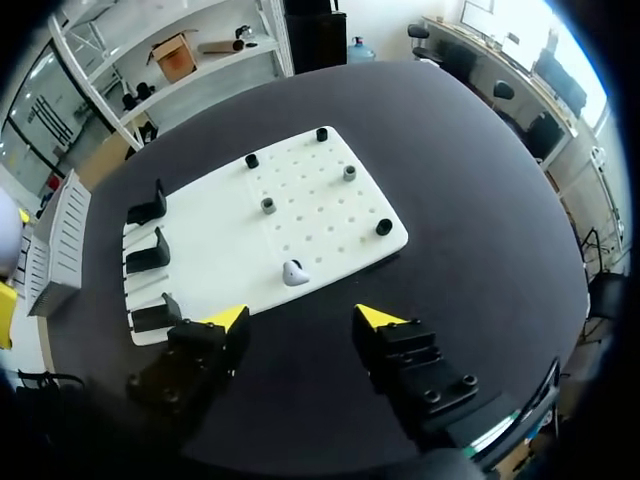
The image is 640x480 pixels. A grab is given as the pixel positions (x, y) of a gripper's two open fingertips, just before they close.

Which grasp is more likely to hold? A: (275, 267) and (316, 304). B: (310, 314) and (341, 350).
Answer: A

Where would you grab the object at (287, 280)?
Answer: [[282, 298], [314, 264]]

